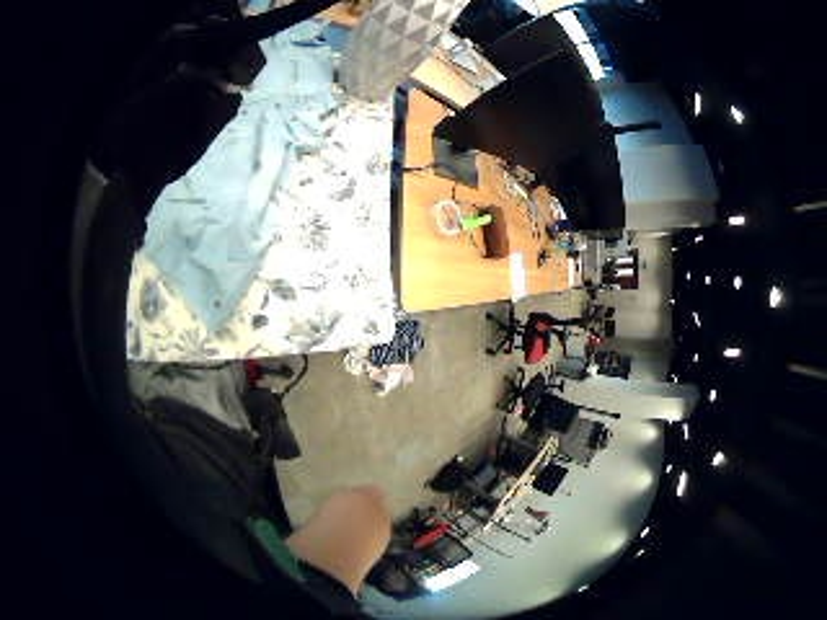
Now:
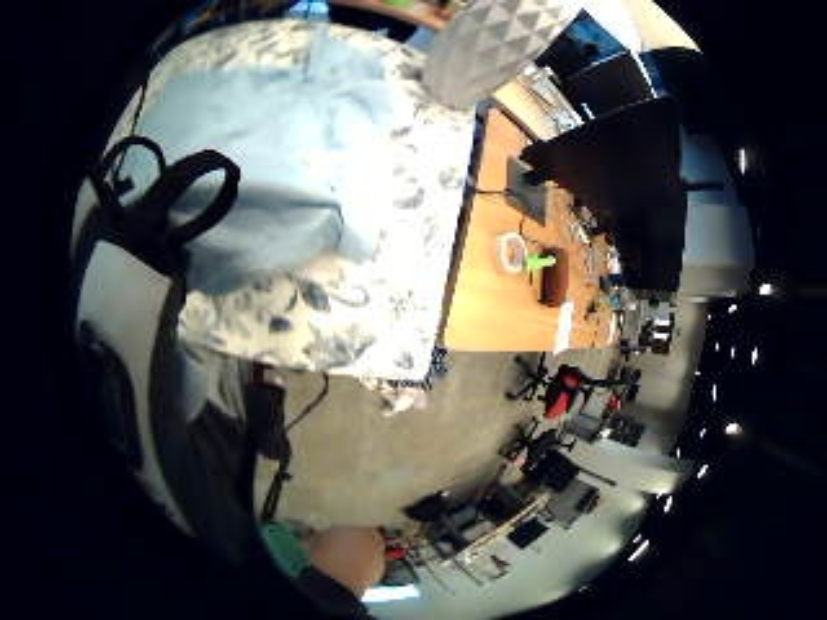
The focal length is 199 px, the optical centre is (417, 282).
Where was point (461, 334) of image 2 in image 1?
[416, 297]
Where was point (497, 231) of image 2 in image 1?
[431, 201]
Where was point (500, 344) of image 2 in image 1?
[455, 300]
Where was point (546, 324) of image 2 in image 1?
[497, 276]
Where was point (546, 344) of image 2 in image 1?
[501, 294]
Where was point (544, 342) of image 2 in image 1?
[498, 292]
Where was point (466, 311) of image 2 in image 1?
[416, 276]
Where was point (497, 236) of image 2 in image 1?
[431, 206]
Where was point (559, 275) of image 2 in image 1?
[498, 230]
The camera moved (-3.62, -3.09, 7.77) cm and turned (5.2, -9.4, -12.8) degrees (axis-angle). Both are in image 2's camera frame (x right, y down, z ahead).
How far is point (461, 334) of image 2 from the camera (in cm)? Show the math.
Same point in image 1: (416, 297)
Lens distortion: small
With the camera's turn undone = (416, 297) rotated by (-5.2, 9.4, 12.8) degrees = (443, 319)
Parallax in x = 443 - 461 = -18 px
Pixels from centre = 443 - 417 = 26 px
Depth = (focal length · move right - pixels from centre · move ahead) / parallax = (199 · (-3.62) - 26 · 7.77) / (-18) = (-720.38 - 202.02) / (-18) = -922.4 / (-18) = 51.2 cm
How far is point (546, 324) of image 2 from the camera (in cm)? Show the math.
Same point in image 1: (497, 276)
Lens distortion: too large to triangulate
Depth by eye ≈ 65.6 cm
